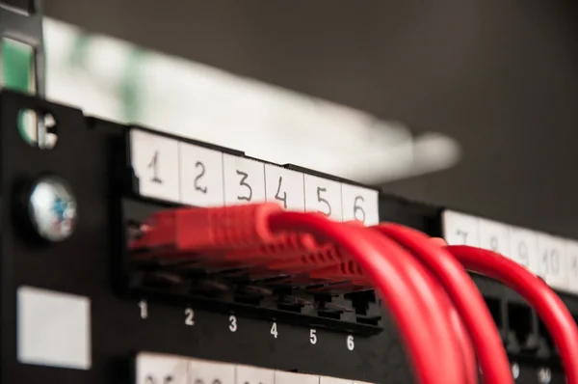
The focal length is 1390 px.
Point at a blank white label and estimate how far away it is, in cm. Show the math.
Position in the image: (53, 328)
Opposite edges: (20, 287), (85, 369)
Size in pixels = √((85 - 20)² + (369 - 287)²) = 105 px
Real size ≈ 1.9 cm
Depth = focal length × real size / size in pixels = 1390 × 1.9 / 105 = 25.2 cm
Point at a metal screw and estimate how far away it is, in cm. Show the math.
Position in the image: (52, 208)
Opposite edges: (47, 176), (58, 240)
Size in pixels = √((58 - 47)² + (240 - 176)²) = 65 px
Real size ≈ 1.2 cm
Depth = focal length × real size / size in pixels = 1390 × 1.2 / 65 = 25.7 cm
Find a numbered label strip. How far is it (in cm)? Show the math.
Position in the image: (240, 180)
Opposite edges: (132, 159), (377, 207)
Size in pixels = √((377 - 132)² + (207 - 159)²) = 250 px
Real size ≈ 5.1 cm
Depth = focal length × real size / size in pixels = 1390 × 5.1 / 250 = 28.4 cm
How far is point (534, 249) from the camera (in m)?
0.371
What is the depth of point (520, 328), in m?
0.362
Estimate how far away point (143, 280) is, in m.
0.264
